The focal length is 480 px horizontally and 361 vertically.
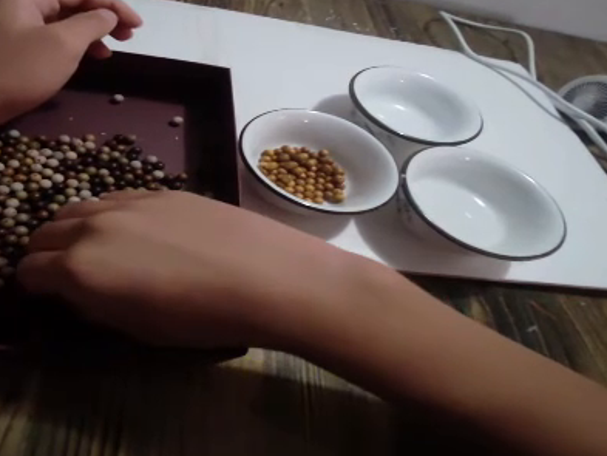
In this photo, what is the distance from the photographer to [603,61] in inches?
27.94

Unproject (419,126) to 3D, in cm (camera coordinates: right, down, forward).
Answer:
(9.1, -11.2, 41.7)

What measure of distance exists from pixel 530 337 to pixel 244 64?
34.2 cm

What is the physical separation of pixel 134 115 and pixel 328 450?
0.941ft

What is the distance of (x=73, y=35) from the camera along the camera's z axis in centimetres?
20.4

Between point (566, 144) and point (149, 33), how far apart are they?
412mm

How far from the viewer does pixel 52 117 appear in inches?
11.63

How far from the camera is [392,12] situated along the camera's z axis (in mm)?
594

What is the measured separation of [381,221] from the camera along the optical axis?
0.367m

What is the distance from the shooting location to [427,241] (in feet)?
1.224

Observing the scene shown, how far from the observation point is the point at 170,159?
12.51 inches

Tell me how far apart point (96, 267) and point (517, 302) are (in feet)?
1.037

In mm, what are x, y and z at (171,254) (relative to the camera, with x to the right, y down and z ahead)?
(-49, 13, 176)

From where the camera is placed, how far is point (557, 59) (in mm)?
681

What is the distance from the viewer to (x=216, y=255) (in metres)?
0.182

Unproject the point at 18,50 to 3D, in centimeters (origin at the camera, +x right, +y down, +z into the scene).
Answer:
(-13.1, -10.8, 18.9)
